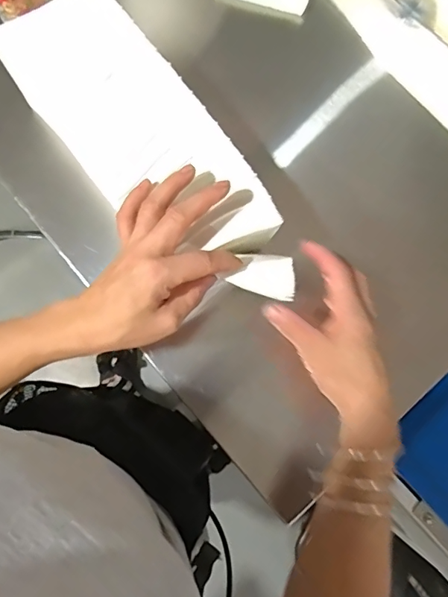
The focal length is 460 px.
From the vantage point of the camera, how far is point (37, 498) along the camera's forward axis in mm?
243

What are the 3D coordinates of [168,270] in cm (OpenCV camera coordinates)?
(-4.0, -2.0, 32.9)

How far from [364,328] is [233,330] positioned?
1.874 ft

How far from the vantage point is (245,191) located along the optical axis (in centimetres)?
39.1

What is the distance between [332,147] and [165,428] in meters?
0.472

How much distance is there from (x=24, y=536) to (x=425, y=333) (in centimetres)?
53.5

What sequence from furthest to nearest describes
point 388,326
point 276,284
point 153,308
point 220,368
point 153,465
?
point 220,368
point 388,326
point 153,465
point 276,284
point 153,308

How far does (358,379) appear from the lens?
37.2cm

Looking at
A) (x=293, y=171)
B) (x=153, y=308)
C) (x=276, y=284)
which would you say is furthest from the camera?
(x=293, y=171)

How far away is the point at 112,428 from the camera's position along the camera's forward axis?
1.545 ft

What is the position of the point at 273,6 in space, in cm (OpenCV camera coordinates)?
(5.9, -35.3, 54.5)

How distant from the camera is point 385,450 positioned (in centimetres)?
35.9

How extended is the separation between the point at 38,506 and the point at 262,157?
0.611 meters

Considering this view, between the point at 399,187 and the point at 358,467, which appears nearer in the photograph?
the point at 358,467

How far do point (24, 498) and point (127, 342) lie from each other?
5.18 inches

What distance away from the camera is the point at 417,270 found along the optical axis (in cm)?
64.2

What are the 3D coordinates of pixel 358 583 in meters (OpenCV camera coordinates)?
(0.095, 0.200, 0.338)

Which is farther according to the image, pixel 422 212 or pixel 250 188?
pixel 422 212

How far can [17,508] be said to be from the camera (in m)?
0.232

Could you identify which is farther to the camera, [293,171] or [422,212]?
[293,171]

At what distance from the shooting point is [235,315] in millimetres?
931

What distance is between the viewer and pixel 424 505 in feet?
1.560

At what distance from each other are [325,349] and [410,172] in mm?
381
